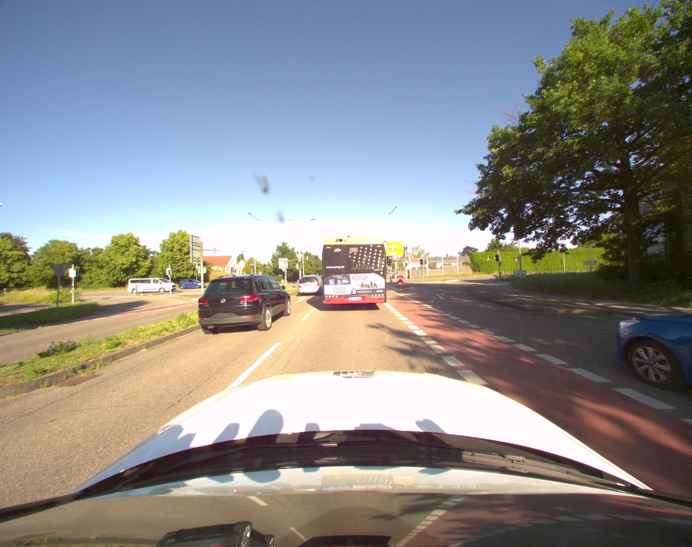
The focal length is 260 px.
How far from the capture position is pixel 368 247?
401 inches

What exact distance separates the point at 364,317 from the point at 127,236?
221 ft

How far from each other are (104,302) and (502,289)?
33.4 m

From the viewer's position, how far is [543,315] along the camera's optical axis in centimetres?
911

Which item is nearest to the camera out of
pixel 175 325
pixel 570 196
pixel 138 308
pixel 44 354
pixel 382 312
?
pixel 44 354

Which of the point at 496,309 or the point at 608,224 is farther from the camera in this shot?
the point at 608,224

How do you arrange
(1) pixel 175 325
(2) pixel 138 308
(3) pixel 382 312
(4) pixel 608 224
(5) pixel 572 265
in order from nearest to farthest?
1. (1) pixel 175 325
2. (3) pixel 382 312
3. (4) pixel 608 224
4. (2) pixel 138 308
5. (5) pixel 572 265

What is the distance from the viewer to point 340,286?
33.4 feet

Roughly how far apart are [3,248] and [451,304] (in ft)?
290

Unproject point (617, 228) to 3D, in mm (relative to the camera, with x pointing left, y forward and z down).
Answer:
(-16220, 15764, -2596)

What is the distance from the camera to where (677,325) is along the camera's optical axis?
127 inches

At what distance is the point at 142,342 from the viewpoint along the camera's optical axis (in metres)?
6.22

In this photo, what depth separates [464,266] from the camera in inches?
2570

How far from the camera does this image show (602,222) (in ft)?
50.1

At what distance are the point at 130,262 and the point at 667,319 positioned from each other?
70.9 metres

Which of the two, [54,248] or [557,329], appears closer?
[557,329]

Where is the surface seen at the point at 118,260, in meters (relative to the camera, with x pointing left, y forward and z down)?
(47.08, 52.50, -2.23)

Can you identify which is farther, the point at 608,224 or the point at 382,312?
the point at 608,224

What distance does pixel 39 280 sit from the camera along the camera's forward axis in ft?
170

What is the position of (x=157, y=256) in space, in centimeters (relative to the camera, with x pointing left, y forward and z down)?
(4964, 6639, -405)

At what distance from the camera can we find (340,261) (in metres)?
10.2

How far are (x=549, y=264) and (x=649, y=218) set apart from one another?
60.8 m

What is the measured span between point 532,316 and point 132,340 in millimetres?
11885
